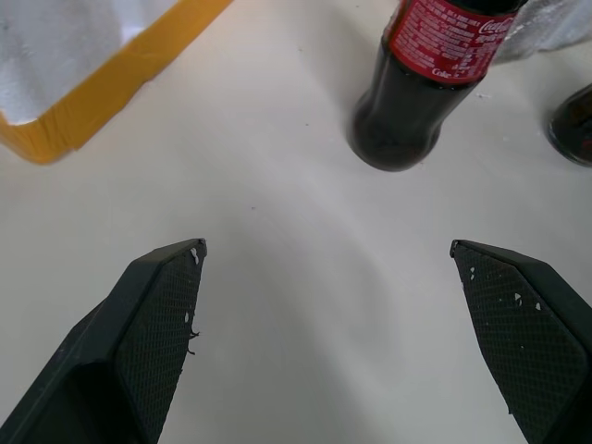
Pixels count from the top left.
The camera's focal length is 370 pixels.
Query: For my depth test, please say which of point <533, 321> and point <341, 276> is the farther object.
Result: point <341, 276>
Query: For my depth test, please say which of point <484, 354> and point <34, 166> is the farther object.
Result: point <34, 166>
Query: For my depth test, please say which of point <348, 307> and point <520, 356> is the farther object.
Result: point <348, 307>
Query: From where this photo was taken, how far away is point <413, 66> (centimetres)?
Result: 16.0 centimeters
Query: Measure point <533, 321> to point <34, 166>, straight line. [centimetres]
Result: 23.1 centimeters
